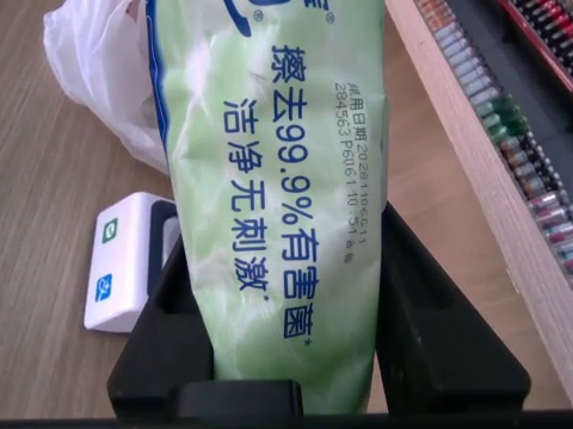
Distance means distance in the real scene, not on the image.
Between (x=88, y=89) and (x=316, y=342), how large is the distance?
316mm

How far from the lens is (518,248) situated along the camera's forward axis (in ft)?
0.913

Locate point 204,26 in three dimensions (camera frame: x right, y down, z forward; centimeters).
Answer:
(-1.5, -3.5, 7.1)

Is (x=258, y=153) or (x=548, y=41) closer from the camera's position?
(x=258, y=153)

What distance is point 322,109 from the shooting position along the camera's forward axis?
0.072 meters

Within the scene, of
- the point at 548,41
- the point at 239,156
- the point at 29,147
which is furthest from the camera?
the point at 548,41

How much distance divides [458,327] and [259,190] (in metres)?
0.046

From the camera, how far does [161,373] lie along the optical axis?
68 mm

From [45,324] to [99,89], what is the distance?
186 mm

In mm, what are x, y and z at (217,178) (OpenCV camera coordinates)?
(-13, -7, 71)

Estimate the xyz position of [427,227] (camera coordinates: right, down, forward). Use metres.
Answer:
(0.171, 0.015, 0.491)

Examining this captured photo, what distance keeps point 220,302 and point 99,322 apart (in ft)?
0.675

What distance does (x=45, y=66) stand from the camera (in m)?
0.326

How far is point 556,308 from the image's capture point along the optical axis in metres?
0.253

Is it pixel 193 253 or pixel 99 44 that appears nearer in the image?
pixel 193 253

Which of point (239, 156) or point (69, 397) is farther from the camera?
point (69, 397)

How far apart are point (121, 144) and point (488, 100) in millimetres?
1796

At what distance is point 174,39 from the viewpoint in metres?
0.073

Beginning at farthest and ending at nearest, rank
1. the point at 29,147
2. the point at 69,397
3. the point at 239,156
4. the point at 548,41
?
the point at 548,41, the point at 29,147, the point at 69,397, the point at 239,156

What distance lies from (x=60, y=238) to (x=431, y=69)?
1.197 ft

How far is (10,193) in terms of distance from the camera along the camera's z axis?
0.257 m

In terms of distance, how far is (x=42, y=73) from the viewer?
0.320 m

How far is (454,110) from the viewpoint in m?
0.356
